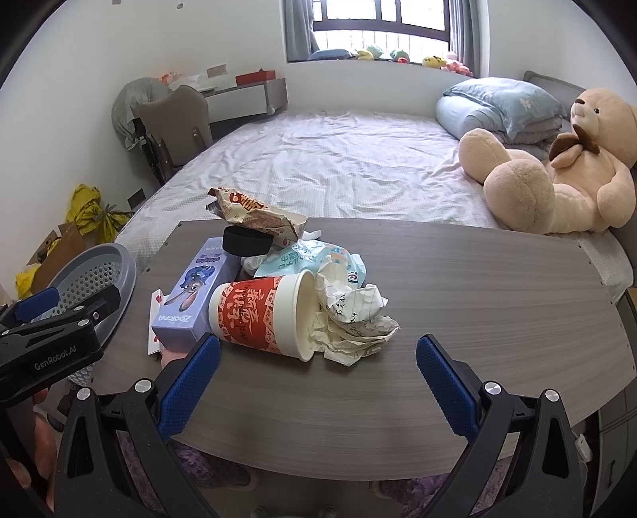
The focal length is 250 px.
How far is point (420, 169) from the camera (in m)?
0.693
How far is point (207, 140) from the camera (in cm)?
111.3
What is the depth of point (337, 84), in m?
1.342
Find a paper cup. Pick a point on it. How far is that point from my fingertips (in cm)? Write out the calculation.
Where the fingertips would meet: pixel (320, 334), depth ≈ 12.9 cm
Paper cup: pixel (266, 313), depth ≈ 16.8 cm
Ahead = object depth - fingertip depth = 16.8 - 12.9 = 3.9 cm
Right of the fingertips ≈ -3.8 cm
Down from the fingertips ≈ -0.3 cm
Straight-line distance = √(ahead² + right² + down²) = √(3.9² + (-3.8)² + (-0.3)²) = 5.5 cm
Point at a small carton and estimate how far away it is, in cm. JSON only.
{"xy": [180, 324], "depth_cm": 16.4}
